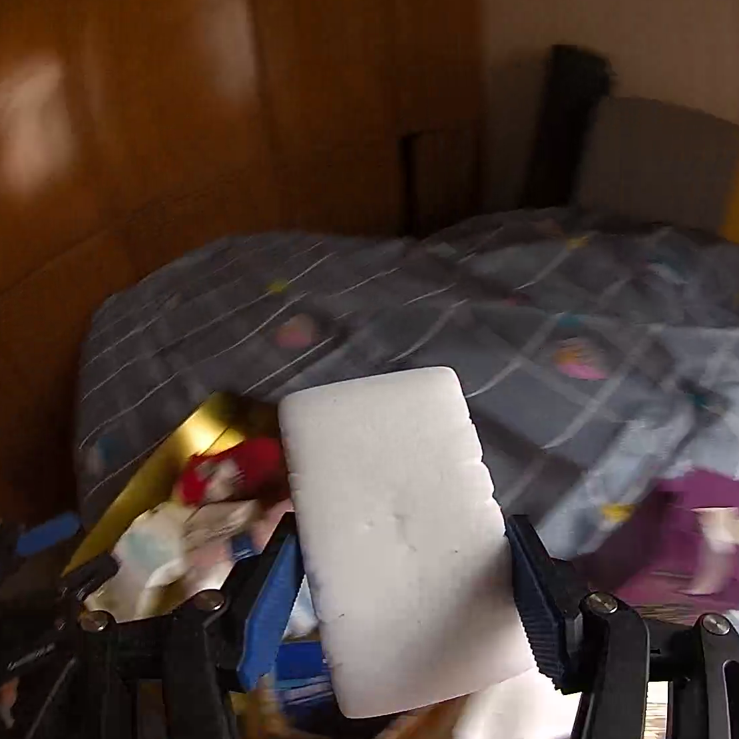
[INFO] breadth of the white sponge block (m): 0.05
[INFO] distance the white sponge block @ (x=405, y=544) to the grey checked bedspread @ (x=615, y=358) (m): 0.45
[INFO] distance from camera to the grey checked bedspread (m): 0.45
